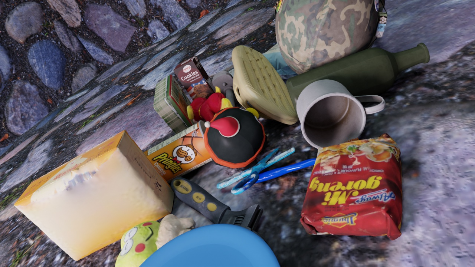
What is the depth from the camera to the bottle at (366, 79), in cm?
52.5
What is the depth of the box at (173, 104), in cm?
80.8
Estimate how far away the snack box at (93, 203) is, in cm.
55.1
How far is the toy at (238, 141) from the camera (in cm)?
52.6
